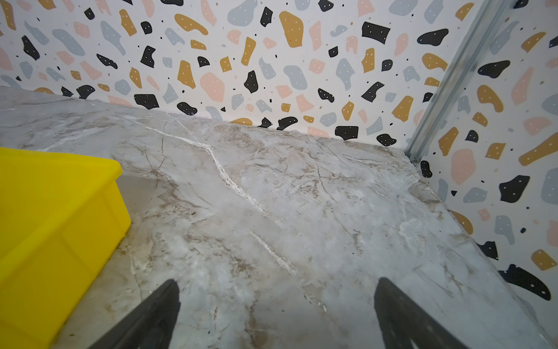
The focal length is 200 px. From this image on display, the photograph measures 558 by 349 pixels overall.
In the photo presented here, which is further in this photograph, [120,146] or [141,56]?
[141,56]

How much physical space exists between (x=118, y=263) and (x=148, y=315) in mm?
165

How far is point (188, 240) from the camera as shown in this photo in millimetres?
221

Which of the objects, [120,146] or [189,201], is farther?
[120,146]

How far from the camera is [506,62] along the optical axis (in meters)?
0.326

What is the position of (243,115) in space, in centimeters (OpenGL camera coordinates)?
(-8.6, 13.4, -48.8)

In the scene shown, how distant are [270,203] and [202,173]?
0.383ft

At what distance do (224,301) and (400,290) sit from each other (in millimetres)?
151

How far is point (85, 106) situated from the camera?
16.95 inches

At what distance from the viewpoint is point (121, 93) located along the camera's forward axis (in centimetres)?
48.1

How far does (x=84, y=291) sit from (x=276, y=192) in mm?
216

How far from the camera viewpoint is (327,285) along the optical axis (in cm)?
20.2

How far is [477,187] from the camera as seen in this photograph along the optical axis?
0.345 metres

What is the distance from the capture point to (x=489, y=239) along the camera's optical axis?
0.314 m

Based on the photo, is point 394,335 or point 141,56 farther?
point 141,56

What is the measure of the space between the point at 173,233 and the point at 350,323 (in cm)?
19.7

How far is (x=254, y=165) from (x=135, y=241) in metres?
0.188

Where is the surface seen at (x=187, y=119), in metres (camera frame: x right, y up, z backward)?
(-0.203, 0.115, -0.443)

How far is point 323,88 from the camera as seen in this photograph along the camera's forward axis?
0.441m

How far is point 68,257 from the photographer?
5.86 inches

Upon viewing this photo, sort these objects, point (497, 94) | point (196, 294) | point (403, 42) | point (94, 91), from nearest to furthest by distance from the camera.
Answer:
point (196, 294), point (497, 94), point (403, 42), point (94, 91)

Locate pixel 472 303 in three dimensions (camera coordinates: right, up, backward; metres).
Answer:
(0.197, -0.123, -0.207)

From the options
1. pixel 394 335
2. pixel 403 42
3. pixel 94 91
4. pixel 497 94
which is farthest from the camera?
pixel 94 91
